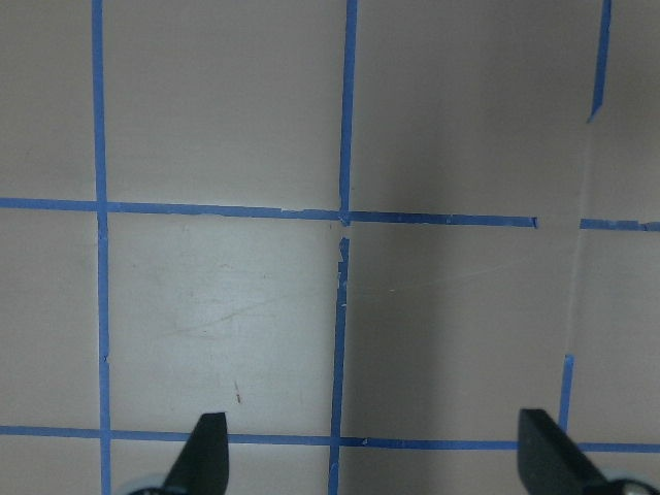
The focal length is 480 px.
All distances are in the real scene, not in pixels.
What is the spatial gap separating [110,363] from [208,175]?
218 mm

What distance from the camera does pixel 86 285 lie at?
0.480 meters

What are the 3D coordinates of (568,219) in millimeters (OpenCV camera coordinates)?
(236, -30, 477)

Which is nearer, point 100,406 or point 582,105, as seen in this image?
point 582,105

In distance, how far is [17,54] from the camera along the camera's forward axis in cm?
45.1

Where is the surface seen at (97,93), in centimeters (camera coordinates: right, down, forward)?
(-22.5, -14.9, 45.7)

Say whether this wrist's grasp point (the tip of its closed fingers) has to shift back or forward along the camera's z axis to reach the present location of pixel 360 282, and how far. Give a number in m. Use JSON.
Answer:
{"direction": "forward", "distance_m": 0.323}

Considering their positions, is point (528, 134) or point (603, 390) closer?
point (528, 134)

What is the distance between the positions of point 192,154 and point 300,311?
189 millimetres

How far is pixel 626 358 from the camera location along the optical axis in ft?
1.629

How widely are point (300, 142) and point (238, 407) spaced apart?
279 mm

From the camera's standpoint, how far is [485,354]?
1.621 feet

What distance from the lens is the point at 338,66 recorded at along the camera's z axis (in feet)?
1.500

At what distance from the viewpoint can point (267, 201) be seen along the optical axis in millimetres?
472

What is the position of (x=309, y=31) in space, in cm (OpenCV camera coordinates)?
(-2.2, -20.6, 45.3)

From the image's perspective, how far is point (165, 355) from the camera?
0.490 meters

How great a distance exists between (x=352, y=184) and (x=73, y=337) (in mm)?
323

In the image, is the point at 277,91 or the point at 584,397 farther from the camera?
the point at 584,397

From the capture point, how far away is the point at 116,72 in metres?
0.455

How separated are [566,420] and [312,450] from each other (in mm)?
270

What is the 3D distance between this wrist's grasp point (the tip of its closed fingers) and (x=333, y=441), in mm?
374

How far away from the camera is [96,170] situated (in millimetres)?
466

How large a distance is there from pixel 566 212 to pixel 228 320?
35.6 cm

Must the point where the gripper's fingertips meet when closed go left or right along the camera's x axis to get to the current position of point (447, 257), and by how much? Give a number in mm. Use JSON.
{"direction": "right", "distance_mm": 102}

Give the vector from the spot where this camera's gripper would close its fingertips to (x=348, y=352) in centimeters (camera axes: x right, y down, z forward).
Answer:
(0.3, 4.8, 33.2)
